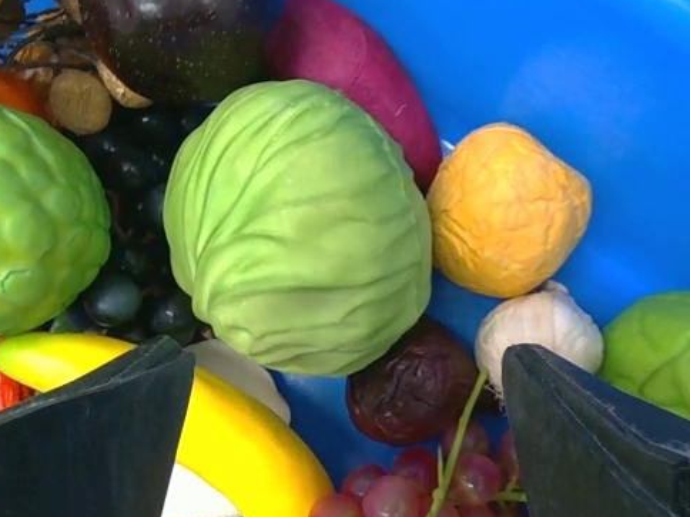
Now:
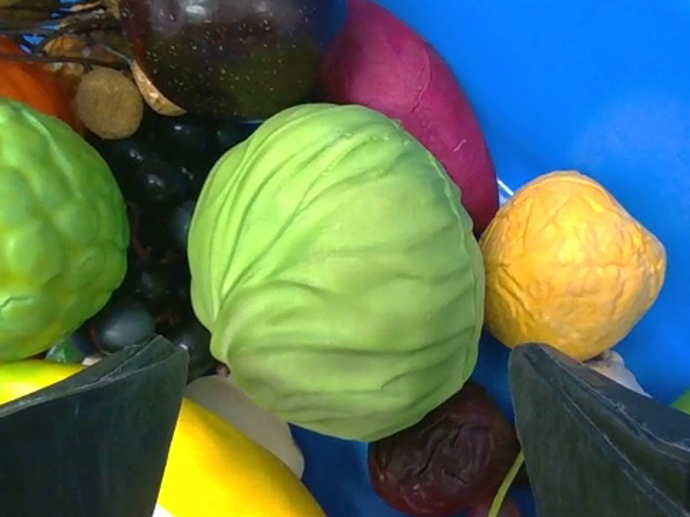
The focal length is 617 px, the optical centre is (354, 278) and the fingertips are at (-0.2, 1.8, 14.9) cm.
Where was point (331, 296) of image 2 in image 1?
[289, 242]
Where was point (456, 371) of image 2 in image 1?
[410, 302]
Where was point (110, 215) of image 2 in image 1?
[91, 198]
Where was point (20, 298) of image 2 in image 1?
[19, 271]
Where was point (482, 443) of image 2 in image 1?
[443, 370]
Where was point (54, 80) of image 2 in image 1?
[28, 86]
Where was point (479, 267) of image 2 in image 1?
[422, 211]
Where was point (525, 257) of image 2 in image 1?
[464, 201]
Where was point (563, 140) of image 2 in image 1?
[491, 95]
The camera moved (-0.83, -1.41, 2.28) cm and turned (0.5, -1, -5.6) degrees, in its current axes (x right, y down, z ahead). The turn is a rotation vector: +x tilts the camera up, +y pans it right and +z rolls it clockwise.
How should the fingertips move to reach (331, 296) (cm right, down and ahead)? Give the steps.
Same point in image 1: (289, 242)
Lens distortion: small
With the camera's turn undone = (289, 242) rotated by (-0.5, 1, 5.6) degrees = (303, 242)
Parallax in y = 242 - 296 = -54 px
Pixels from centre = 242 - 278 = -36 px
Depth = (focal length * move down - pixels from centre * move ahead) / parallax = (617 * (-1.41) - (-36) * 2.28) / (-54) = (-869.97 - (-82.08)) / (-54) = -787.89 / (-54) = 14.6 cm
Right of the camera = (x - centre x) * depth / focal length = (331 - 354) * 14.6 / 617 = -0.5 cm
Down from the camera = (y - centre y) * depth / focal length = (296 - 278) * 14.6 / 617 = 0.4 cm
Offset = (right, down, depth) - fingertips = (-0.5, 0.4, 14.6) - (-0.2, 1.8, 14.9) = (-0.3, -1.4, -0.3) cm
If I closed now, would that point be between the fingertips? maybe
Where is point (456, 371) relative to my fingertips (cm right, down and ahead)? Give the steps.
Same point in image 1: (410, 302)
Lens distortion: small
With the camera's turn undone = (410, 302) rotated by (-0.5, 1, 5.6) degrees = (418, 313)
Parallax in y = 313 - 371 = -58 px
Pixels from centre = 313 - 278 = 35 px
Depth = (focal length * move down - pixels from centre * move ahead) / parallax = (617 * (-1.41) - 35 * 2.28) / (-58) = (-869.97 - 79.8) / (-58) = -949.77 / (-58) = 16.4 cm
Right of the camera = (x - centre x) * depth / focal length = (456 - 354) * 16.4 / 617 = 2.7 cm
Down from the camera = (y - centre y) * depth / focal length = (371 - 278) * 16.4 / 617 = 2.5 cm
Offset = (right, down, depth) - fingertips = (2.7, 2.5, 16.4) - (-0.2, 1.8, 14.9) = (2.9, 0.7, 1.5) cm
If I closed now, would that point be between the fingertips? maybe
